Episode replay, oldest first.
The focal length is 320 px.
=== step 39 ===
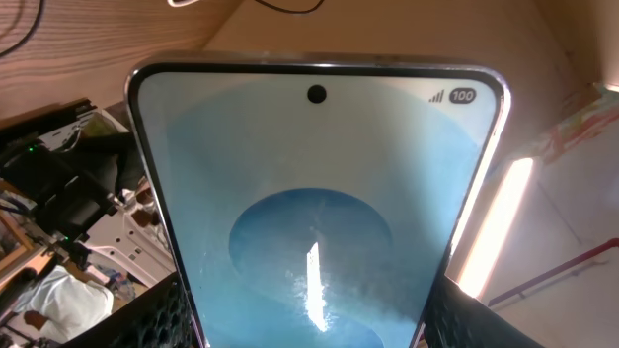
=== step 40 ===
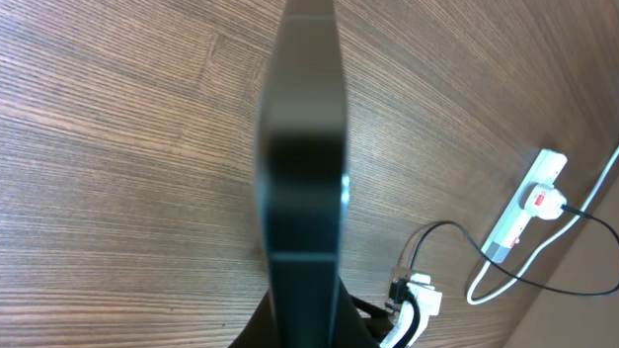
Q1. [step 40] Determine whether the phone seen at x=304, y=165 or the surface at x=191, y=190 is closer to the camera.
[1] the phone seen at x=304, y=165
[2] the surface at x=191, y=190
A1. 1

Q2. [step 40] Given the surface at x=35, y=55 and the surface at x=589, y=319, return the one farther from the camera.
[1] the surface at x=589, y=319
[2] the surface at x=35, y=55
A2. 1

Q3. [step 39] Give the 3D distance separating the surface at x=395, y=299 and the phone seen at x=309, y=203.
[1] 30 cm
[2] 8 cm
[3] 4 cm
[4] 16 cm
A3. 3

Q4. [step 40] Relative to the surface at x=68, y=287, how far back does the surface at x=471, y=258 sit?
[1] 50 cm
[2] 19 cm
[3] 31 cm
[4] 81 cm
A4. 3

